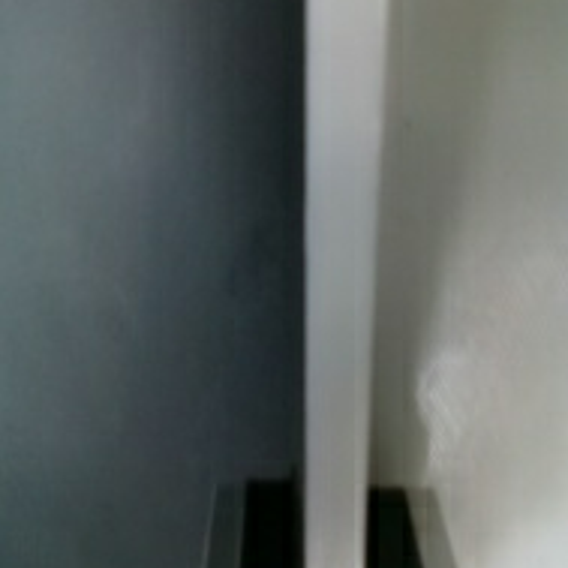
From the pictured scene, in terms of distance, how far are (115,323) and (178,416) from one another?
0.021 m

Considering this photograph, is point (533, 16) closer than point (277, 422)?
Yes

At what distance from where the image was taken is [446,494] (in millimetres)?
121

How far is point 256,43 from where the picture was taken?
9.5cm

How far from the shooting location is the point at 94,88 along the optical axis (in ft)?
0.344

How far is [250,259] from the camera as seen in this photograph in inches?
4.26

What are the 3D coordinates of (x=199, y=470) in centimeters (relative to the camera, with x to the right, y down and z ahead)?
(-2.3, 2.8, 12.8)

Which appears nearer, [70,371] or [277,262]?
[277,262]

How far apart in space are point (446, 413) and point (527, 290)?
0.025 m

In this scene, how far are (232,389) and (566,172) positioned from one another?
79 mm

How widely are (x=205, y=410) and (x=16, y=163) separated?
2.22 inches

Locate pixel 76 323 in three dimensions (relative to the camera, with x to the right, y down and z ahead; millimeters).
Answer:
(-54, 6, 124)

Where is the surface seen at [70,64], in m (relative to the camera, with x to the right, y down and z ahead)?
(-0.047, -0.027, 0.104)

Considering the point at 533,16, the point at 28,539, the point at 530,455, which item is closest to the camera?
the point at 533,16

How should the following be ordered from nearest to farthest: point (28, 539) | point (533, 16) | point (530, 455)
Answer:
point (533, 16), point (530, 455), point (28, 539)

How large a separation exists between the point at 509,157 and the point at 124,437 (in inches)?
4.07

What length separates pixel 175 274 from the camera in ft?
0.372

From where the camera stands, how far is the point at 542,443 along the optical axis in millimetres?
113

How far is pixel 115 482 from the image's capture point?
13.6cm

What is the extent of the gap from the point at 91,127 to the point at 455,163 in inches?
3.18

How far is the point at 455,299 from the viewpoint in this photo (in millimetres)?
109

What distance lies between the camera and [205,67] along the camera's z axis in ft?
0.323

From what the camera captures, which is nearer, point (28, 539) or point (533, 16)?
point (533, 16)
